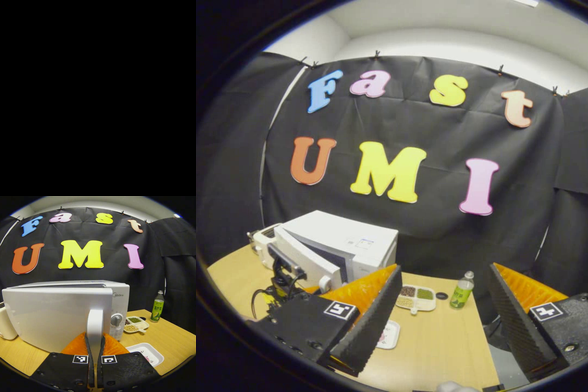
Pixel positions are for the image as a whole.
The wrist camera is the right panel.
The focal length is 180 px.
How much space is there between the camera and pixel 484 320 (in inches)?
34.04

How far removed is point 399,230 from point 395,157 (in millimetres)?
431

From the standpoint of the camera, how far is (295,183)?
95.8 centimetres

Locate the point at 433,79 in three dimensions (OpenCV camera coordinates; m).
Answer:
(0.179, -0.772, 0.779)

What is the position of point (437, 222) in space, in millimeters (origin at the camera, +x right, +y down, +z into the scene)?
(223, 147, 837)

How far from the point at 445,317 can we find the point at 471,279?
7.91 inches

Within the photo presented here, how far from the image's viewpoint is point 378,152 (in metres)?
0.884

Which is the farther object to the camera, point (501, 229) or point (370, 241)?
point (501, 229)

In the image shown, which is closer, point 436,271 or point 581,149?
point 581,149

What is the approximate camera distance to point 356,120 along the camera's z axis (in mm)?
863

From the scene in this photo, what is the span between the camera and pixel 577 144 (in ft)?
1.453

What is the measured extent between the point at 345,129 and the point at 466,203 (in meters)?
0.775

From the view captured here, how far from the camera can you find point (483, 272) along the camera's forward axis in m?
0.803

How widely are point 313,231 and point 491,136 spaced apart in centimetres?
93.4

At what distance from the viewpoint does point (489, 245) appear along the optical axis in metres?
0.777

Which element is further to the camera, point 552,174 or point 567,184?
point 552,174

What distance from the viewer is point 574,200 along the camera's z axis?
459 millimetres
